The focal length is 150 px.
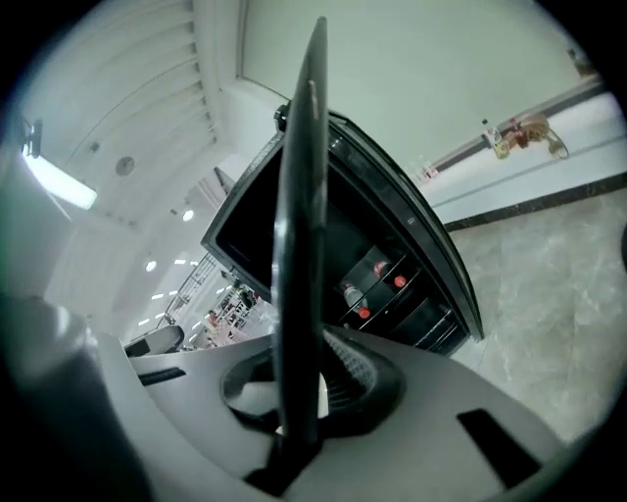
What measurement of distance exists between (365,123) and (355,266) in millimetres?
1227

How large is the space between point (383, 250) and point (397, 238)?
0.767ft

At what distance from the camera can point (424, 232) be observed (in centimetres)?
29.1

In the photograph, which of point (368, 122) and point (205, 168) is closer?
point (368, 122)

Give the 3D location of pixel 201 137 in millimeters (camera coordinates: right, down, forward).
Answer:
(-1836, -1845, 1690)

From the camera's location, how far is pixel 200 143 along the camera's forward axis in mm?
1765

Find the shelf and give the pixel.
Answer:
(390,307)

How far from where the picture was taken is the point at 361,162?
0.262m

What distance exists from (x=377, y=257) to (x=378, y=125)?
1.135 m

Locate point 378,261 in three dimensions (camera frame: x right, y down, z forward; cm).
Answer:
(26.9, 4.0, 59.6)

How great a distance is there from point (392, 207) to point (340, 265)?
1.281 ft

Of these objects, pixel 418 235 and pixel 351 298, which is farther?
pixel 351 298

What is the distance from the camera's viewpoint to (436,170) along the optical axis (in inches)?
36.04

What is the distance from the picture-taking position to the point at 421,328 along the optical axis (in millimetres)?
508

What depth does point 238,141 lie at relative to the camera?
6.292ft

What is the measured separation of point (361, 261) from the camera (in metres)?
0.624

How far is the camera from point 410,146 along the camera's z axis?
913mm

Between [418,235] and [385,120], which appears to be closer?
[418,235]
